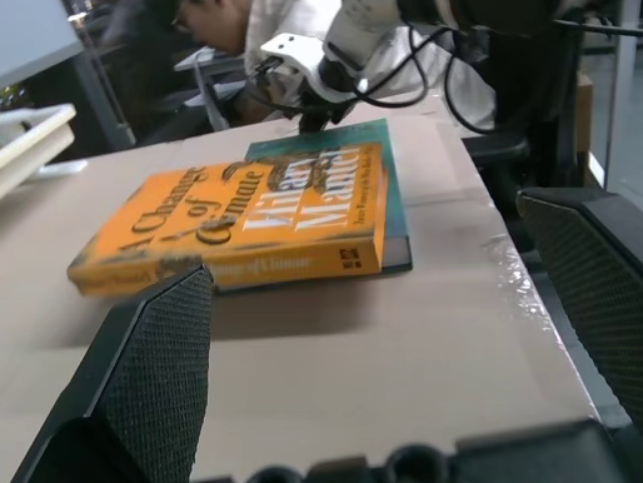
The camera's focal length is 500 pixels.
[INFO] sensor-to-pixel (114, 337) distance: 74 millimetres.
[INFO] pixel (111, 463) range from camera: 68 millimetres.
[INFO] dist pixel (111, 463) to pixel (20, 172): 617 millimetres.
[INFO] camera proximity pixel (20, 172) vs pixel (38, 355): Pixel (38, 355).
[INFO] pixel (284, 284) z distance from camera: 379 millimetres.
[INFO] depth to pixel (94, 278): 339 millimetres.
